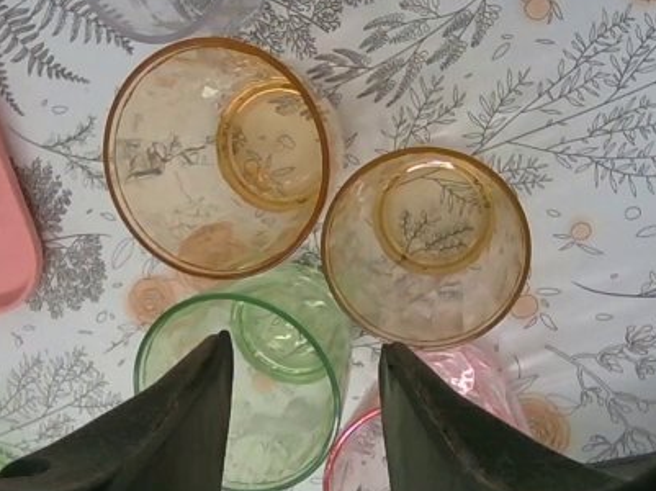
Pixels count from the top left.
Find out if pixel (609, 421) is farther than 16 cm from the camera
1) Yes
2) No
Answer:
1
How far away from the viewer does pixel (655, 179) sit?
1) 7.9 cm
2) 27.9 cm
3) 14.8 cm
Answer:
2
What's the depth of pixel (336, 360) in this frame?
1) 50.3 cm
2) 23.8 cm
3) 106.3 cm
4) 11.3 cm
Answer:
2
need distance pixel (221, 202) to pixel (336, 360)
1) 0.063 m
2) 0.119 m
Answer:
2
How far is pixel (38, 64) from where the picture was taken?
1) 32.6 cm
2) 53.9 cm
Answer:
1
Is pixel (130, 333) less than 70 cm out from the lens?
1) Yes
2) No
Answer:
1
